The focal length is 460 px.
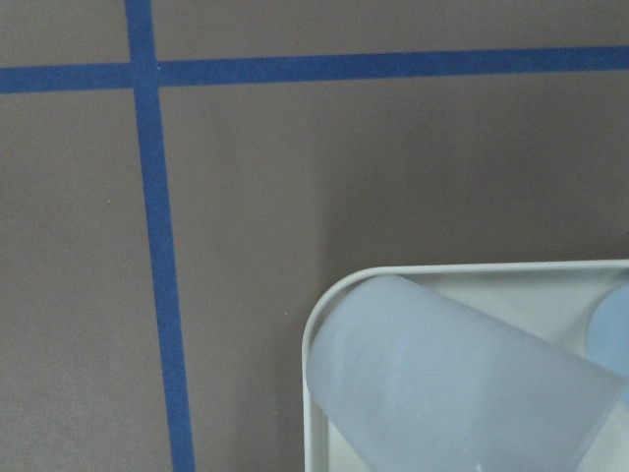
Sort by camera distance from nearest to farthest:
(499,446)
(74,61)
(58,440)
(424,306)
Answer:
(499,446) < (424,306) < (74,61) < (58,440)

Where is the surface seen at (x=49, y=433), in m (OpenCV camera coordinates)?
(-0.118, 0.087, 0.203)

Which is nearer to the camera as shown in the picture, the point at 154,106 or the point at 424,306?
the point at 424,306

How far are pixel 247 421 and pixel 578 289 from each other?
0.161 m

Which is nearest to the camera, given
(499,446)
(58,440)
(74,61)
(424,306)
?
(499,446)

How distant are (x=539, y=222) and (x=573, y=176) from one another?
0.99 inches

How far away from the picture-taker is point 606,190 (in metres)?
0.204

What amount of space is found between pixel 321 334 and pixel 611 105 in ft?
0.527

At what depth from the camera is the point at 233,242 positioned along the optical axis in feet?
0.644

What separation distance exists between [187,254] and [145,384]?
6.2cm

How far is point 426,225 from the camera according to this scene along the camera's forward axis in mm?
201

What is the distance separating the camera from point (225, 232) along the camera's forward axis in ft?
0.641

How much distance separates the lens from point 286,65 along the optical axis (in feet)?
0.616

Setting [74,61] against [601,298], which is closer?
[74,61]

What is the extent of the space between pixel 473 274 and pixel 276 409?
0.351 ft

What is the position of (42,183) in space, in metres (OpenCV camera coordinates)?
(-0.112, -0.023, 0.187)

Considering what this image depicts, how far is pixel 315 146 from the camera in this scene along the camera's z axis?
0.193 m

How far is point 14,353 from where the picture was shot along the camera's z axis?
0.645 ft

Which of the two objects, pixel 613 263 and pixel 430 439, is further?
pixel 613 263

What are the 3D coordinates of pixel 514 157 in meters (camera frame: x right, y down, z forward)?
(0.087, -0.035, 0.200)

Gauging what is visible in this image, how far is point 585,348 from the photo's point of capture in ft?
0.691

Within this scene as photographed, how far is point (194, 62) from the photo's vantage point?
7.29 inches

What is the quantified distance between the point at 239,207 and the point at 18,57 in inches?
4.13
